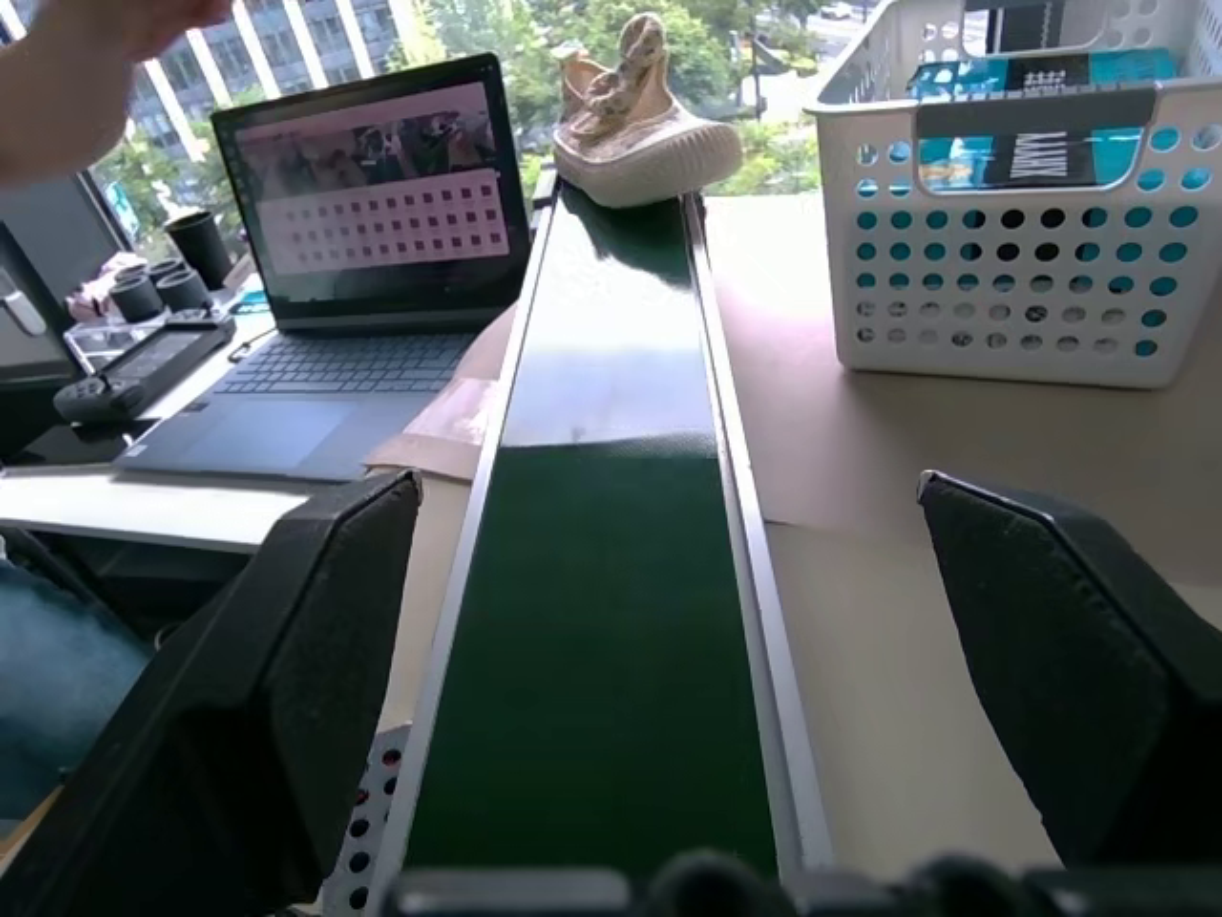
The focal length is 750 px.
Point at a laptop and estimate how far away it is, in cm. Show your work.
Position in the image: (375, 186)
Opposite edges: (290, 478), (402, 73)
Apparent span = sqrt((402 - 290)^2 + (478 - 73)^2) = 420 px
Actual span: about 32.8 cm
Depth = focal length * actual span / apparent span = 750 * 32.8 / 420 = 58.6 cm
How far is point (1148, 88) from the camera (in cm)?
25.8
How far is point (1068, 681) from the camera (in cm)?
7.0
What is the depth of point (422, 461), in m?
0.383
